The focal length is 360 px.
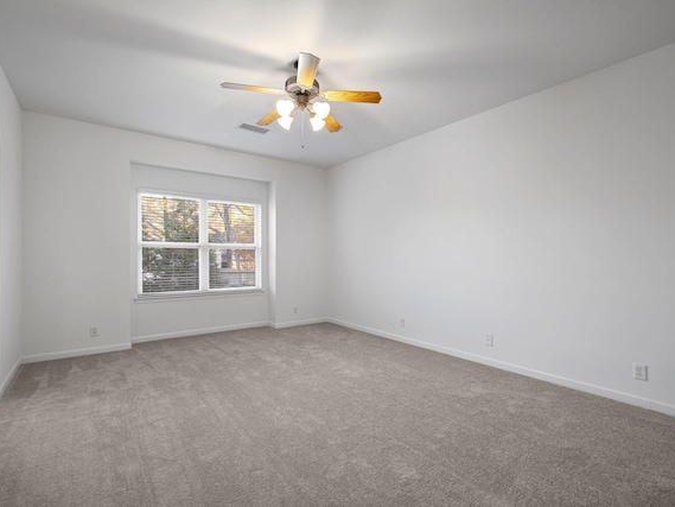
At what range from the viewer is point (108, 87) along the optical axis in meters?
3.30

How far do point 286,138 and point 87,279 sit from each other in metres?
2.99

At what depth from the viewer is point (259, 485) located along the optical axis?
72.2 inches

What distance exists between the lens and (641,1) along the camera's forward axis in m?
2.27

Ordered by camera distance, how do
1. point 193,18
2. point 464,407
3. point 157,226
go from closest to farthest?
point 193,18
point 464,407
point 157,226

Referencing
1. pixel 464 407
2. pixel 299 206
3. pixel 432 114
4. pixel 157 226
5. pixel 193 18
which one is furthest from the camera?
pixel 299 206

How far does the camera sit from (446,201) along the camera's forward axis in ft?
14.4

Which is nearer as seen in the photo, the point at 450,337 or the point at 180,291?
the point at 450,337

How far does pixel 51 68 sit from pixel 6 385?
2773mm

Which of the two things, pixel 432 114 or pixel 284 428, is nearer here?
pixel 284 428

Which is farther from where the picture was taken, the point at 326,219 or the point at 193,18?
the point at 326,219

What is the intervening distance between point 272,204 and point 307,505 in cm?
473

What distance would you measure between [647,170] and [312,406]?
125 inches

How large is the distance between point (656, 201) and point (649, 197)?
2.1 inches

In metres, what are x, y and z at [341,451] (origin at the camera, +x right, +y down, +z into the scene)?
(0.02, 1.19, 2.16)

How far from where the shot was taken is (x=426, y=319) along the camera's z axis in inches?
181

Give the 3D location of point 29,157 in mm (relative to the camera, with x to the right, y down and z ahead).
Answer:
(-3380, -1053, 3860)

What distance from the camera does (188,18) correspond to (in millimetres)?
2370

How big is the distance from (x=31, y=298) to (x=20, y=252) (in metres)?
0.52

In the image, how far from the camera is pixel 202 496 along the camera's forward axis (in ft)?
5.67

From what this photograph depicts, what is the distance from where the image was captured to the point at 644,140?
2.87 m

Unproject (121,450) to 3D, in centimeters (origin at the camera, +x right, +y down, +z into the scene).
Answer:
(-130, 119, 214)

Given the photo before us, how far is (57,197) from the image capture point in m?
4.01
